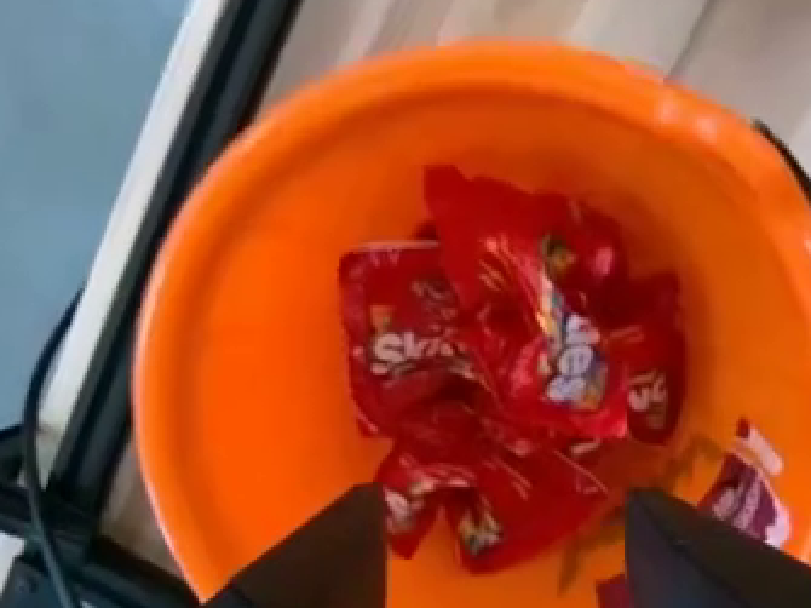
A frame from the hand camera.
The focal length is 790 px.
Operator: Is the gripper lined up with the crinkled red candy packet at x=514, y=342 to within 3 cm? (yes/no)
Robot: yes
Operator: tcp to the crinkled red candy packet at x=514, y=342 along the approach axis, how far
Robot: 117 mm or so.
